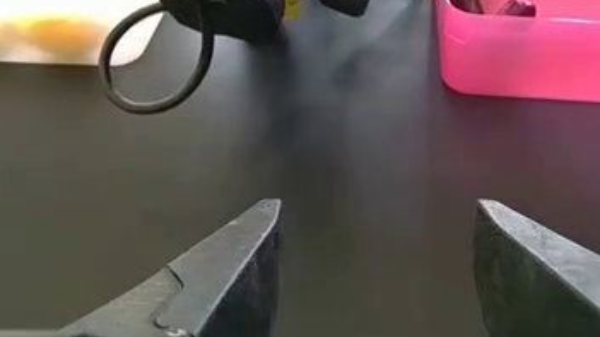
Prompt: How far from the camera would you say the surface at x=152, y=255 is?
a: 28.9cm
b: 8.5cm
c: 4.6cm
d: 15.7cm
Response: a

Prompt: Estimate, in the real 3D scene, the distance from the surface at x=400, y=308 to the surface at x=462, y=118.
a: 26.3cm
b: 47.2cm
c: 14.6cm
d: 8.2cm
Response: c

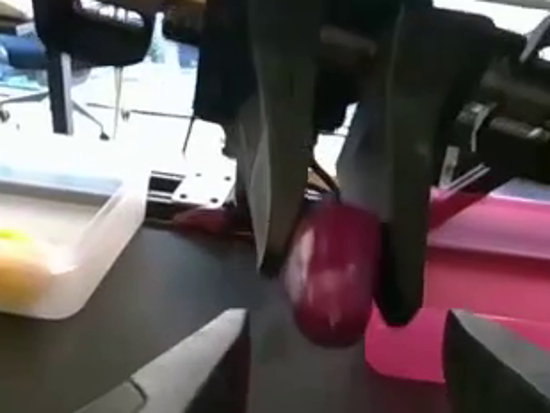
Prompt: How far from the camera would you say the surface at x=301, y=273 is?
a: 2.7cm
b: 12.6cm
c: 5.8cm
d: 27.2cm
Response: b

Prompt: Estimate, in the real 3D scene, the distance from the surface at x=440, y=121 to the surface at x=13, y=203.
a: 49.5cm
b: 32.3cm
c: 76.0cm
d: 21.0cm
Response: a

